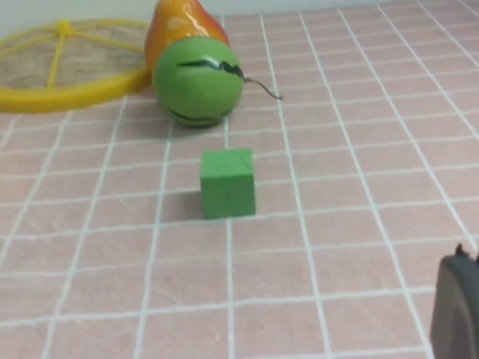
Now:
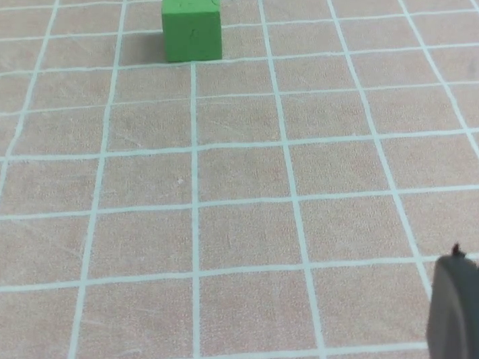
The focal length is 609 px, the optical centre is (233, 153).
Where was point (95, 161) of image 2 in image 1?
[137, 318]
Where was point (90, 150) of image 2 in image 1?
[132, 307]
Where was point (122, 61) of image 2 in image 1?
[163, 219]
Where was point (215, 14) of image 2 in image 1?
[249, 176]
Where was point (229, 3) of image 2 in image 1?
[261, 161]
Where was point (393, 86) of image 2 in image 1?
[420, 239]
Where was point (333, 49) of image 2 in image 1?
[360, 203]
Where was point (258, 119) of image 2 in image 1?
[290, 274]
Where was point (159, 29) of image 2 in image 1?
[197, 187]
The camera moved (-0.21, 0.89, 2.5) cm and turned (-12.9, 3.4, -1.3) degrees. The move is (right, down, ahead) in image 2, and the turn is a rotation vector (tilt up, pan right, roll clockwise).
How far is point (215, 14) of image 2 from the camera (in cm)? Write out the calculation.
Same point in image 1: (249, 176)
Lens distortion: small
Corrected for the turn = (249, 176) rotated by (12.9, -3.4, 1.3) degrees = (214, 37)
Disparity in y = 37 − 14 = 23 px
Pixels from centre = 37 − 153 = -116 px
Depth = (focal length × move down − pixels from centre × move ahead) / disparity = (609 × 0.89 − (-116) × 2.5) / 23 = (542.01 − (-290)) / 23 = 832.01 / 23 = 36.2 cm
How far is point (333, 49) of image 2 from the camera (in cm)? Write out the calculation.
Same point in image 1: (360, 203)
Lens distortion: small
Corrected for the turn = (360, 203) rotated by (12.9, -3.4, 1.3) degrees = (324, 68)
Disparity in y = 68 − 49 = 19 px
Pixels from centre = 68 − 153 = -85 px
Depth = (focal length × move down − pixels from centre × move ahead) / disparity = (609 × 0.89 − (-85) × 2.5) / 19 = (542.01 − (-212.5)) / 19 = 754.51 / 19 = 39.7 cm
